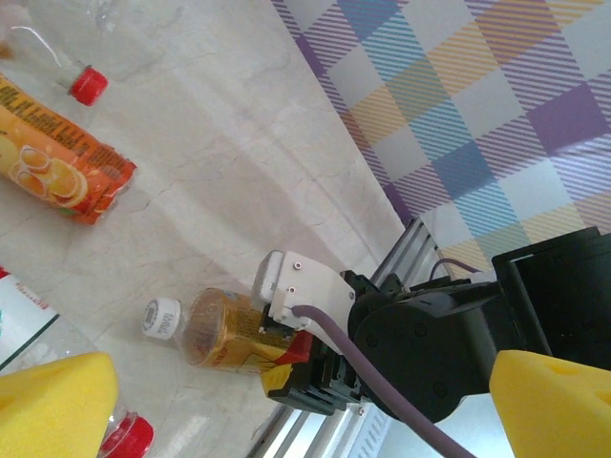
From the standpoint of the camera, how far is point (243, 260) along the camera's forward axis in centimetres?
41.3

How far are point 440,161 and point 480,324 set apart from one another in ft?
2.01

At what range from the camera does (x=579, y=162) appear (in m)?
0.61

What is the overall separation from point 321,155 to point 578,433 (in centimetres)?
55.9

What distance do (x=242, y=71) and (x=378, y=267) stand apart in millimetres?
362

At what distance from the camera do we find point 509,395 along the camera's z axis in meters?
0.09

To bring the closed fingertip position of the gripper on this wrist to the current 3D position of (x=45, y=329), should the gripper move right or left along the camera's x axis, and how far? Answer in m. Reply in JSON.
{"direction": "left", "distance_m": 0.148}

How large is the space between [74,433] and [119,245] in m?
0.27

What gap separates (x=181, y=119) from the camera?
0.42 metres

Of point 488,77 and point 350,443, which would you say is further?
point 488,77

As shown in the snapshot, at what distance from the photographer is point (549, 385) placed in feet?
0.24

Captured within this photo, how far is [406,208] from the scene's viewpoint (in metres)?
0.79

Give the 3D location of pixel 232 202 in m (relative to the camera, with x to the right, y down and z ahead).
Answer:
(-0.077, -0.032, 0.431)

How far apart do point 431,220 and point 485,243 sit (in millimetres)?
111

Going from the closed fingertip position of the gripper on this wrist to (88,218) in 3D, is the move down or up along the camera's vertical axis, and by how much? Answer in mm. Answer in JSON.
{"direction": "up", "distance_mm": 44}

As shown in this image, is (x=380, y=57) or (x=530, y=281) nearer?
(x=530, y=281)

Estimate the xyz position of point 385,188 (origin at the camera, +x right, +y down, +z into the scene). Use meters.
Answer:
(0.181, -0.089, 0.796)

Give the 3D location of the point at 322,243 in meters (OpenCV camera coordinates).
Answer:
(0.031, 0.019, 0.520)

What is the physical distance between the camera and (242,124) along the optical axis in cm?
49.3

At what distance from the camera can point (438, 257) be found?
2.548 feet

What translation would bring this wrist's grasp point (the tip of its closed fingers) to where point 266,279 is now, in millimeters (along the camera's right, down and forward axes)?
(-22, -3, 152)

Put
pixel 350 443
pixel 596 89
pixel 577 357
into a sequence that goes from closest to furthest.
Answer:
pixel 577 357 → pixel 350 443 → pixel 596 89

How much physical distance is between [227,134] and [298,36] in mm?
406

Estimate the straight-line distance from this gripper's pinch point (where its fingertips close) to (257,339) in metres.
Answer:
0.21

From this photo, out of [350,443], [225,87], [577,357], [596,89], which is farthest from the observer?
[596,89]

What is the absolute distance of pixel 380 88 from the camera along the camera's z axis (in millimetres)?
718

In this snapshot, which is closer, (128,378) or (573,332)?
(573,332)
